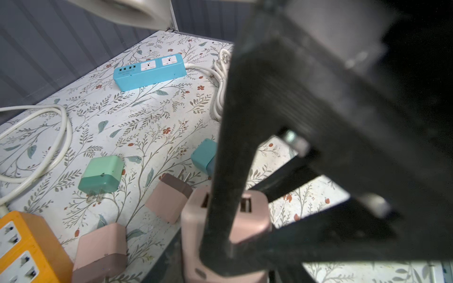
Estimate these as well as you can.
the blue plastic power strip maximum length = 15.6 centimeters.
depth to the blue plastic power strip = 37.0 centimeters.
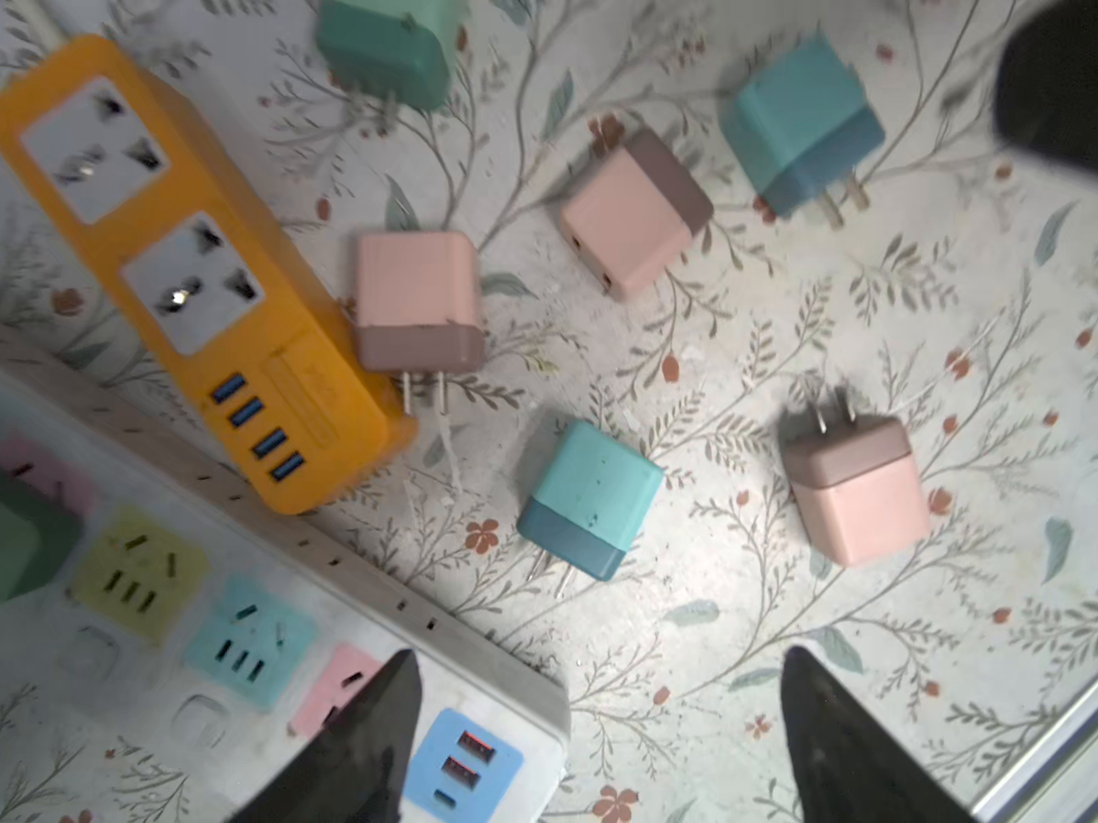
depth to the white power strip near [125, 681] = 15.7 centimeters.
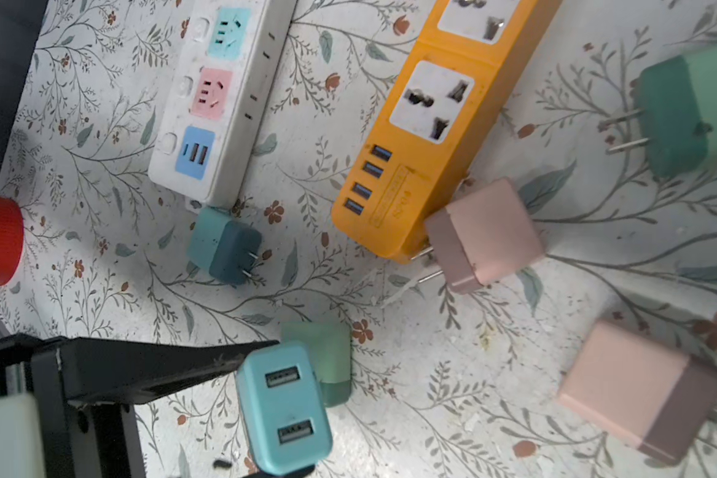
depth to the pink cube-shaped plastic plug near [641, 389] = 16.5 centimeters.
